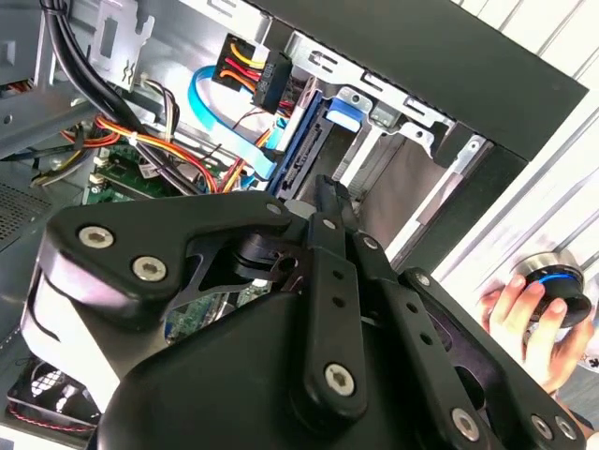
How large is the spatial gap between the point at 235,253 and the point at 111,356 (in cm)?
4.9

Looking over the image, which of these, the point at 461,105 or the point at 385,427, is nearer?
the point at 385,427

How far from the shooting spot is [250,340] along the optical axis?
0.073 metres

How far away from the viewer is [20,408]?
12.74 inches

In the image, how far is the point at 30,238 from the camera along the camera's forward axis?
318 mm

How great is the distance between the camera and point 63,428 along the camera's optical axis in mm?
327

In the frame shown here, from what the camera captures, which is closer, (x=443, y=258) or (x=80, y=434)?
(x=443, y=258)

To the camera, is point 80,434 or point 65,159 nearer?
point 80,434

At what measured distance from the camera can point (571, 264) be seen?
14.95 inches

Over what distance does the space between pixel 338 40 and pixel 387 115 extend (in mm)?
46

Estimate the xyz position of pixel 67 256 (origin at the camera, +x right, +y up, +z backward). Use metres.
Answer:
(-0.042, -0.006, -0.066)

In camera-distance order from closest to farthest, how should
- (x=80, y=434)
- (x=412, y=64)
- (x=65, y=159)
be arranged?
(x=412, y=64)
(x=80, y=434)
(x=65, y=159)

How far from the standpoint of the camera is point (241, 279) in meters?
0.112

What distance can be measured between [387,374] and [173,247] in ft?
0.177

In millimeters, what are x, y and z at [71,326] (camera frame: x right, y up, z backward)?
(-43, -20, -69)

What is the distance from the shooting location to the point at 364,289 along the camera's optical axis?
110 mm

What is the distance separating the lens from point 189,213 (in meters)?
0.093

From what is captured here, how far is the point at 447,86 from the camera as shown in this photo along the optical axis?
153mm

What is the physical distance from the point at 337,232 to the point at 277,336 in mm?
50

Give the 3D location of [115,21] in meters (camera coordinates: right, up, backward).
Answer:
(-0.127, 0.139, -0.253)

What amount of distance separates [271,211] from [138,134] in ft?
0.584

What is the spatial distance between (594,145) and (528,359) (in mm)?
218

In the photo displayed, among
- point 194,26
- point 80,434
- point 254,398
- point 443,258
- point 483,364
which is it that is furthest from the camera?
point 80,434
